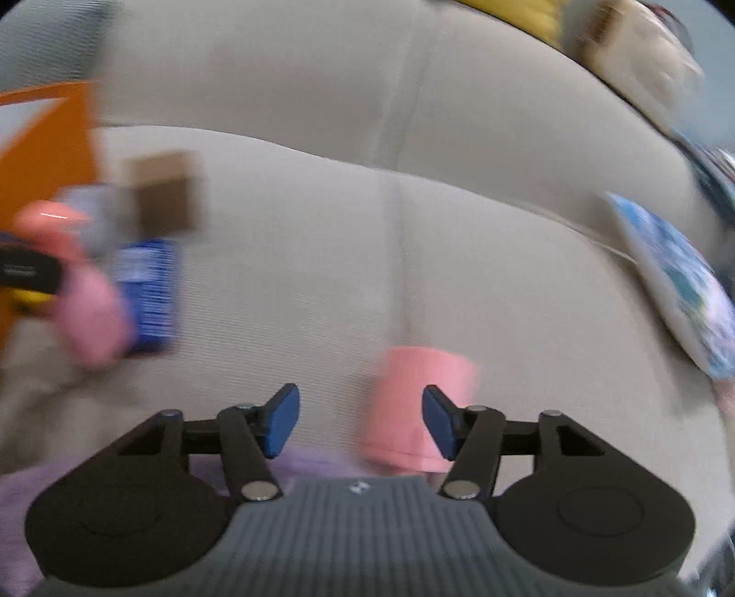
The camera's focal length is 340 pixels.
Which is nearer to the camera, would you say: the spot at 204,271 or the spot at 643,323? Answer: the spot at 204,271
How much more remote from the camera is the spot at 137,288 than the spot at 76,321? Answer: 0.049m
How far is the spot at 307,367 from me, looking through this camera? Answer: 0.210m
I want to know how far the spot at 302,109 is from the camera. Answer: 0.378m
So how far away from us is the spot at 317,32 in this picture? Answer: 0.314m
Measure the spot at 137,288 to the spot at 204,271, straight line. Answer: 0.053m
What is the direct line distance between the spot at 302,109 and the spot at 643,323? Answer: 0.507m
